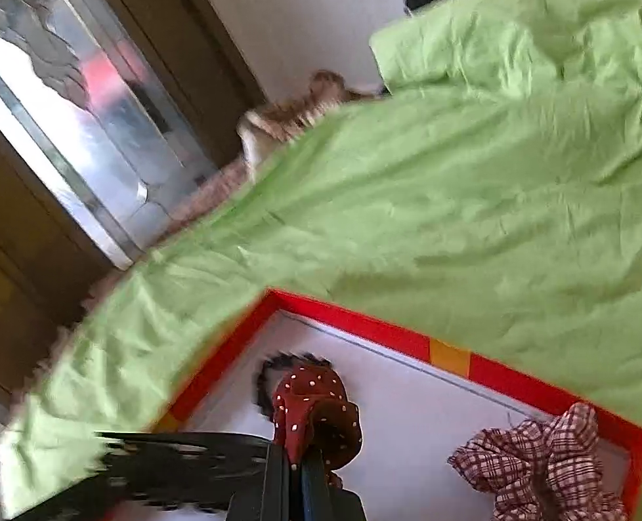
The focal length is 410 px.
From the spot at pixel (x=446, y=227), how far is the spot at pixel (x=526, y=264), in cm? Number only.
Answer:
7.9
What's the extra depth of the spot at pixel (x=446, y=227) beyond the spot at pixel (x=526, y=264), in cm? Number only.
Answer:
5.7
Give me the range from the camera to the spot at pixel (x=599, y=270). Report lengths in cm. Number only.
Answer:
24.8
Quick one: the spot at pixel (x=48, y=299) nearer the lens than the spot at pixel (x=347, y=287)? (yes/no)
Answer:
no
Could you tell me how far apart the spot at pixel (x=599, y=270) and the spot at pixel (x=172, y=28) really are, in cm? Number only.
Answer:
101.1
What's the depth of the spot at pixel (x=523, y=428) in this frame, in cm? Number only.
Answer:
16.8
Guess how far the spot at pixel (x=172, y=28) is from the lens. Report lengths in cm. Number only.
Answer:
84.6
